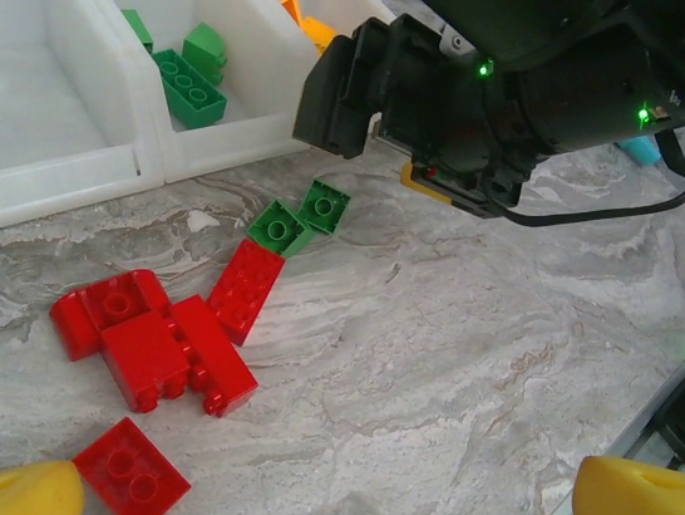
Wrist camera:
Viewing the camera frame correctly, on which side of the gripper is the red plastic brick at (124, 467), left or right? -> left
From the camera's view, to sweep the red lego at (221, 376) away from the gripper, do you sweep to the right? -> no
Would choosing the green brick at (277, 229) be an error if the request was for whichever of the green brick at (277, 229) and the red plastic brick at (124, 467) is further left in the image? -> yes
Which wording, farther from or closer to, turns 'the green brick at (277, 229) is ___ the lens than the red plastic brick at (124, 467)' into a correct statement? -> farther from
